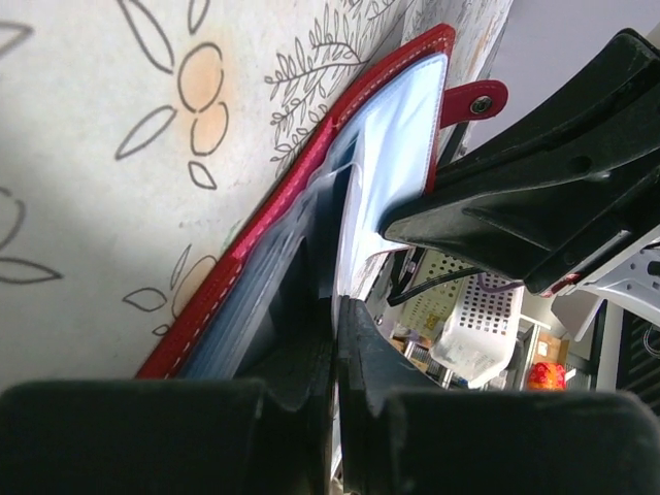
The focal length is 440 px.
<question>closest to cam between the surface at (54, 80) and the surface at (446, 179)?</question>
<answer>the surface at (54, 80)</answer>
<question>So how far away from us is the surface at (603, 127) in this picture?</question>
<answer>roughly 16.2cm</answer>
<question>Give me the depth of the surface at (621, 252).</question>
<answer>roughly 18.4cm</answer>
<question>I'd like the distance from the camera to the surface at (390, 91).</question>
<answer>roughly 12.4cm</answer>
